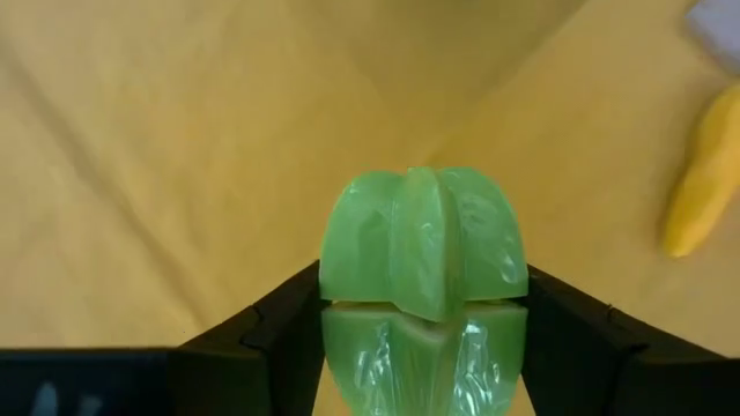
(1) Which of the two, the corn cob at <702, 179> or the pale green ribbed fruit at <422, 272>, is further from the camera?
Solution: The corn cob
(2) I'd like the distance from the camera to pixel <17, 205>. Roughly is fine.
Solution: 6 inches
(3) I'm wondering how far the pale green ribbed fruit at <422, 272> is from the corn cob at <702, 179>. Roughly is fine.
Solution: 5 inches
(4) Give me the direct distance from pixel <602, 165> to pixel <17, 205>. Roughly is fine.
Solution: 10 inches
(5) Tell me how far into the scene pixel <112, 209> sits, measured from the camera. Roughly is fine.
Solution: 6 inches
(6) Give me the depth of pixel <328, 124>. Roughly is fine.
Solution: 6 inches
